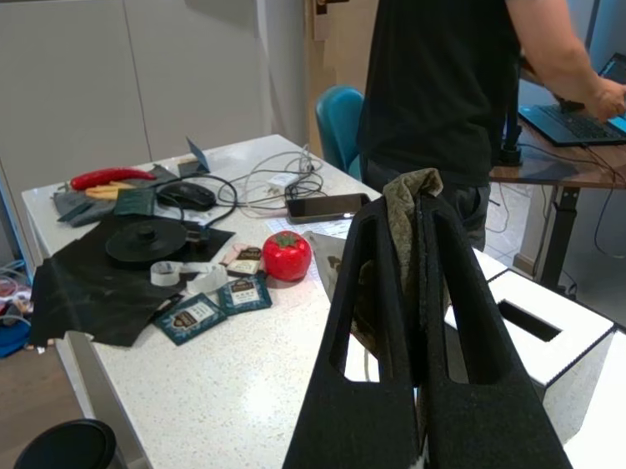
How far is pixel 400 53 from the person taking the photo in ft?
3.69

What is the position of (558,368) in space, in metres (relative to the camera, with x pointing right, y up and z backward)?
(0.226, -0.124, -0.472)

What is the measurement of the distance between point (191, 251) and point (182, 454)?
0.44 m

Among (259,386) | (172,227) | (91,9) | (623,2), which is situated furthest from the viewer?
(91,9)

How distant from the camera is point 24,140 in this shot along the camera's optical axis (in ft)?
6.85

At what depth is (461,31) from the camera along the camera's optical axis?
3.470ft

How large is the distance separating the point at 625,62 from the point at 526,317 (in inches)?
60.84

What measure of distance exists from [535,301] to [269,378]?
0.34m

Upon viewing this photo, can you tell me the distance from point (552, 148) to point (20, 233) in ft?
6.71

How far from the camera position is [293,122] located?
282.8 cm

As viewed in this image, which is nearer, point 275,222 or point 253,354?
point 253,354

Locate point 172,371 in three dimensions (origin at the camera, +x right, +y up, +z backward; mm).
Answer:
(-183, -179, -711)

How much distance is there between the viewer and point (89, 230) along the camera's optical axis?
106.0 centimetres

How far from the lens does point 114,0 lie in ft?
6.79

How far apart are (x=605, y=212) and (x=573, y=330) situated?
5.067 feet

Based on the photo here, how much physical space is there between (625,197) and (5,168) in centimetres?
226.0

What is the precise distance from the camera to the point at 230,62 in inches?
94.77

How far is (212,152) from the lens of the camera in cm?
141.2

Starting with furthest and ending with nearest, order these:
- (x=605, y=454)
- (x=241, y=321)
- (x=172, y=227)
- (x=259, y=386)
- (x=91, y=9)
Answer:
(x=91, y=9)
(x=172, y=227)
(x=241, y=321)
(x=259, y=386)
(x=605, y=454)

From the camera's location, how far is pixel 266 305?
81.7 centimetres

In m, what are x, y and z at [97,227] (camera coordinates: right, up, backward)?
(-0.414, 0.014, -1.066)

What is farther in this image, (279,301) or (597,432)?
(279,301)

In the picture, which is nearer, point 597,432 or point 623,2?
point 597,432
